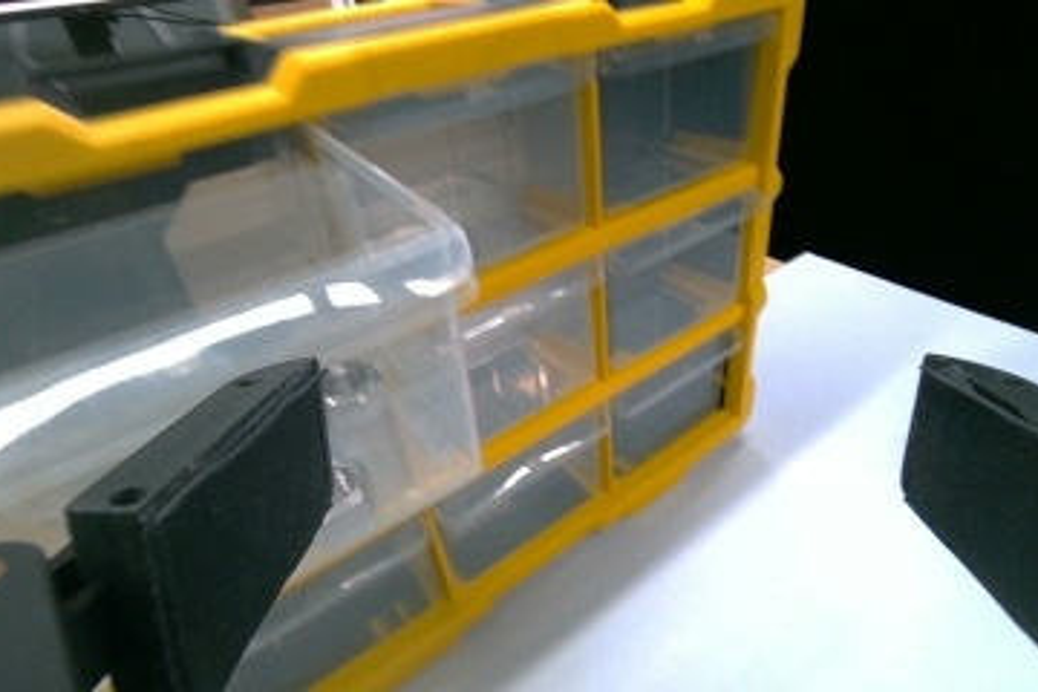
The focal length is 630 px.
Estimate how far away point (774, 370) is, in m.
0.544
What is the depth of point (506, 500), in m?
0.358
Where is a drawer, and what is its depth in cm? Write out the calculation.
Position in the image: (511, 506)
Endpoints: (444, 550), (598, 447)
Size in the image = sqrt((598 - 444)^2 + (550 - 447)^2) = 185 px
True size ≈ 11.1 cm
Distance = focal length * true size / size in the image = 630 * 11.1 / 185 = 37.8 cm
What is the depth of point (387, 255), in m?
0.123
